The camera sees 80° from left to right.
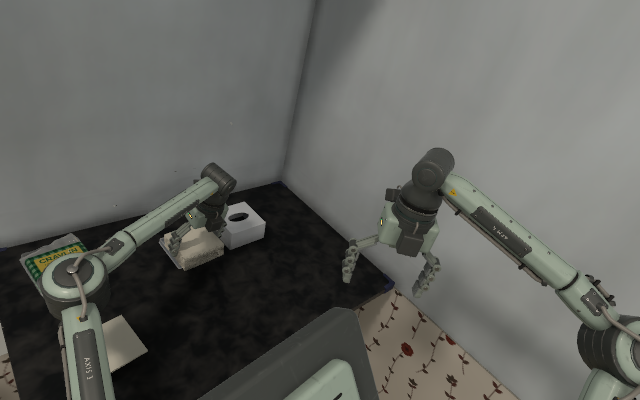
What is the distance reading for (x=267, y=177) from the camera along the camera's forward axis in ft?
4.649

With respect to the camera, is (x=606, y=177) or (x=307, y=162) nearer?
(x=606, y=177)

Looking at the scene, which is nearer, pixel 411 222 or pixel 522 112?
pixel 411 222

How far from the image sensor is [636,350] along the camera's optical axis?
461 millimetres

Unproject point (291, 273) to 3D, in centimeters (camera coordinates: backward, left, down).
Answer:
(-108.0, 8.0, 20.6)

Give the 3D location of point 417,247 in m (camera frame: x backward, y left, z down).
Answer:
(-0.572, -0.145, 0.071)

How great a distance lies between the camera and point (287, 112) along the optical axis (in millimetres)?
1302

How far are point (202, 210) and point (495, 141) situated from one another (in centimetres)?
66.3

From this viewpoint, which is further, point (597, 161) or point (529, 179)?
point (529, 179)

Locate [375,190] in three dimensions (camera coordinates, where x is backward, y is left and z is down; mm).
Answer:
(-1124, -162, -28)

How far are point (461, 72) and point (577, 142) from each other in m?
0.278

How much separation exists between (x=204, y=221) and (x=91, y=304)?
342 mm

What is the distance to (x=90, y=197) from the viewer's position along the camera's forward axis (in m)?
1.014

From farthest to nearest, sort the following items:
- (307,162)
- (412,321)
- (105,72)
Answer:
(307,162)
(412,321)
(105,72)

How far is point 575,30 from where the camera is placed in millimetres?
685

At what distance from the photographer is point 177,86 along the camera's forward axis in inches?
39.36

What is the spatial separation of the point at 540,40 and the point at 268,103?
30.17 inches

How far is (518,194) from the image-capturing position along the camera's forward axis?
824 mm

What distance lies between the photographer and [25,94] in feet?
2.615

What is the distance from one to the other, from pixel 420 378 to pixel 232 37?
1118 millimetres

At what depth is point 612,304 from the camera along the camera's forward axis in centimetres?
50.3

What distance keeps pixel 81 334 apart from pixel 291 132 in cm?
95.6

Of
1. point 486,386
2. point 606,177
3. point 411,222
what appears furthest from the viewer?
point 486,386
